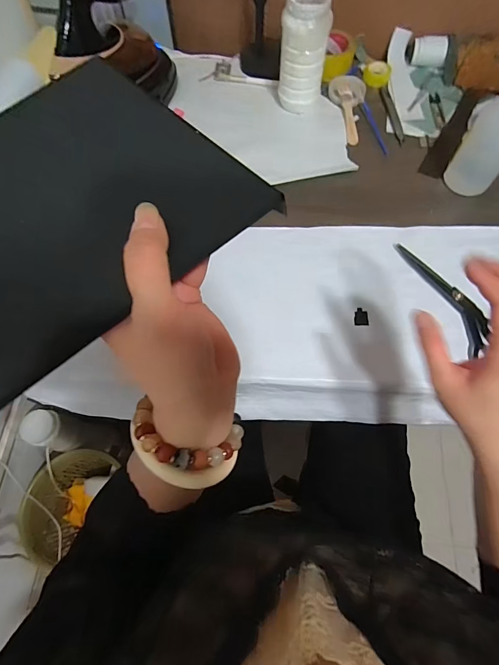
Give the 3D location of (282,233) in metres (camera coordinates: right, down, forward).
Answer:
(0.054, -0.162, 0.575)

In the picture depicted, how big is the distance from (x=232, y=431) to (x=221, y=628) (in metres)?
0.115

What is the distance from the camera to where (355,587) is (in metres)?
0.260

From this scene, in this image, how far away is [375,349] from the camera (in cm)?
50.1

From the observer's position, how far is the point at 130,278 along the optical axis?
17.8cm

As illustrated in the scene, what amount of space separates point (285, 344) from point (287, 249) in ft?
0.541

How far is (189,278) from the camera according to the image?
0.786ft

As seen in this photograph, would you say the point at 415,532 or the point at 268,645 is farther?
the point at 415,532

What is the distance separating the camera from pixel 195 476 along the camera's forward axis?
23.0cm

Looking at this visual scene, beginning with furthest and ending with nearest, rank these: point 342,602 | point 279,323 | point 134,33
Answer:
point 134,33 > point 279,323 > point 342,602

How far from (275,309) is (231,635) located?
364mm

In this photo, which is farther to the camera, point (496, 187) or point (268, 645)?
point (496, 187)

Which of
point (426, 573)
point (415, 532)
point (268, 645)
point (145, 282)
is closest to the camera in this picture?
point (145, 282)

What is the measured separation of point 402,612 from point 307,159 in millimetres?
744

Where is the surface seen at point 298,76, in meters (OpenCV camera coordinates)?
(0.085, -0.449, 0.619)

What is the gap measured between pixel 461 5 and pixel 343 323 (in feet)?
2.221

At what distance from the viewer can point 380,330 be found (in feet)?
1.679

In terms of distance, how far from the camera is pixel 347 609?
242mm

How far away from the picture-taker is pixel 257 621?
0.221 meters

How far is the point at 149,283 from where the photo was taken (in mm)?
175

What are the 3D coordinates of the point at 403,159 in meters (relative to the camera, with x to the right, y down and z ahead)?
(0.280, -0.314, 0.639)

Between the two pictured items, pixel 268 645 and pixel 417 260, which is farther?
pixel 417 260

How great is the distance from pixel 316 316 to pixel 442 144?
0.429 metres
